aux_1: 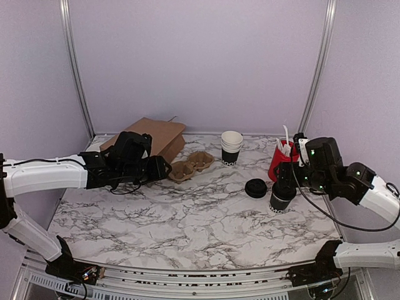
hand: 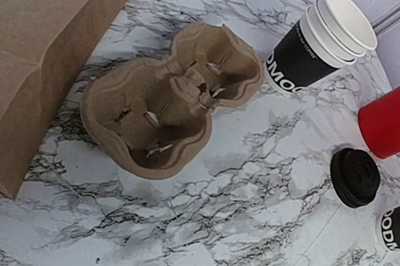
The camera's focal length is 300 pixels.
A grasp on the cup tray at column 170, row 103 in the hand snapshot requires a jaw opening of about ten centimetres.
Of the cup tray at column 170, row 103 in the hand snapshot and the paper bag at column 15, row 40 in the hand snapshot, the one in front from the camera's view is the paper bag.
